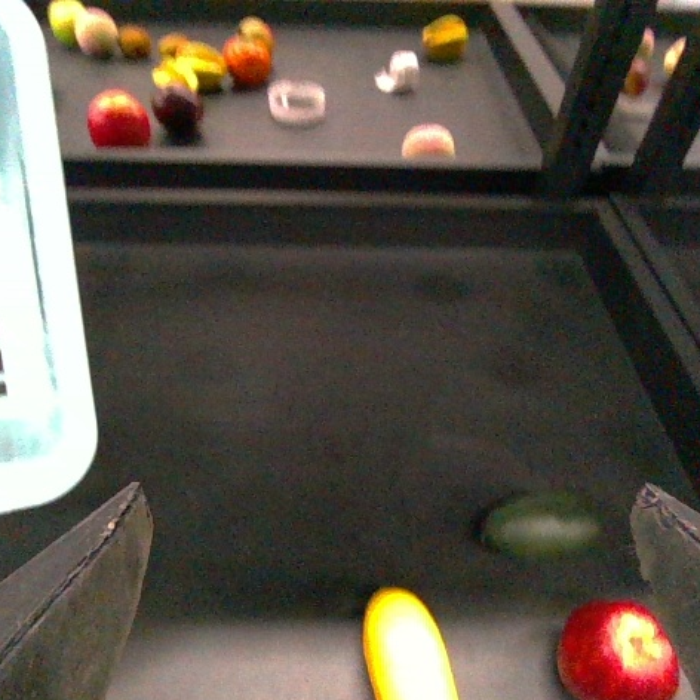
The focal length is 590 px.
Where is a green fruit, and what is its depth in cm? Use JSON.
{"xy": [539, 522], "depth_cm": 46.8}
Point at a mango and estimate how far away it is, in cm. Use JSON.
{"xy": [405, 653], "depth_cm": 39.9}
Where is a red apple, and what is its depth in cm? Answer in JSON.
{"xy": [617, 656], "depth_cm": 39.6}
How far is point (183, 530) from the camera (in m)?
0.512
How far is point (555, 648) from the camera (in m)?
0.453
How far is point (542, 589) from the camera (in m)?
0.483
